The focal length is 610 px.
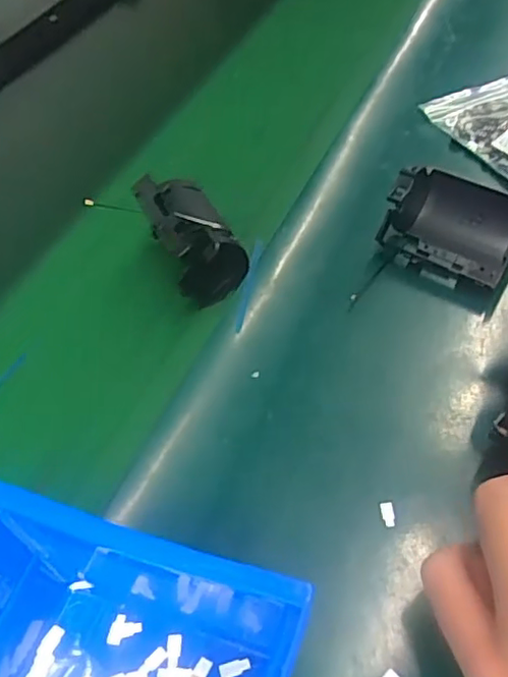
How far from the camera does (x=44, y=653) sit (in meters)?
0.222

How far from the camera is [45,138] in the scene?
1.872ft

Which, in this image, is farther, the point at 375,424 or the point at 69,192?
the point at 69,192

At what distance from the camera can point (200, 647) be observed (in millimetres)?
219

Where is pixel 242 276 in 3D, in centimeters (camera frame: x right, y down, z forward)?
(-0.6, -3.5, 35.1)

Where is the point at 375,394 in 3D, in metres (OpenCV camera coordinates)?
(0.061, 0.028, 0.301)

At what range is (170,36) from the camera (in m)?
0.690

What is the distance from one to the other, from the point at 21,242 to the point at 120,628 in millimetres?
378

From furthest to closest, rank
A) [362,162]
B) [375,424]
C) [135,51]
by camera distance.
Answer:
[135,51] → [362,162] → [375,424]

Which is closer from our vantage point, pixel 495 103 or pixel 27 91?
pixel 495 103

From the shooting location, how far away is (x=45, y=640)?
0.737ft

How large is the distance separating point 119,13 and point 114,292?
0.407 m

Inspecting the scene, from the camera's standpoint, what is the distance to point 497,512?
192 mm

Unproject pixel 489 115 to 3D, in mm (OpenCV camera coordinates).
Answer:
(160, -150, 412)

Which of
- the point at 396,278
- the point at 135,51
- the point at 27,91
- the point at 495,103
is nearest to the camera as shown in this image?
the point at 396,278

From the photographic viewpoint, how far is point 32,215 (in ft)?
1.761

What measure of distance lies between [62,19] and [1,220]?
0.217m

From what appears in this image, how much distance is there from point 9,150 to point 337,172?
1.091 feet

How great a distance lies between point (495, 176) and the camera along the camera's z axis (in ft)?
1.260

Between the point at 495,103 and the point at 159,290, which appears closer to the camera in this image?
the point at 159,290

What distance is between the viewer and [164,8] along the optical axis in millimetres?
682

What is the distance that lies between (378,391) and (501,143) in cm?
19.8
